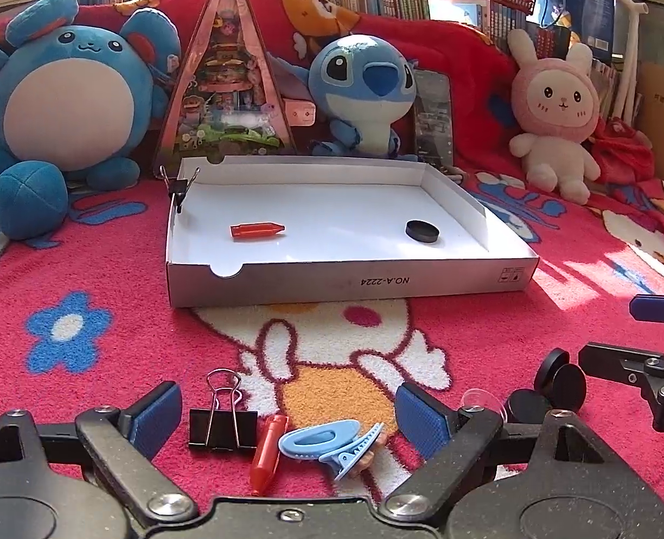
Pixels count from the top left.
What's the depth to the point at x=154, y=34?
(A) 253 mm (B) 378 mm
B

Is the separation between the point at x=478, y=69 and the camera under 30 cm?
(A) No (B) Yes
A

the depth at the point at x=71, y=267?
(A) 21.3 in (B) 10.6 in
B

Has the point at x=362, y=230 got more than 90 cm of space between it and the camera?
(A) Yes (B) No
B

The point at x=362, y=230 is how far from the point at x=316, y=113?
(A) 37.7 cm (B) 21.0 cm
B

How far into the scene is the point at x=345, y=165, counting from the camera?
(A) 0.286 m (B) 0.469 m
B

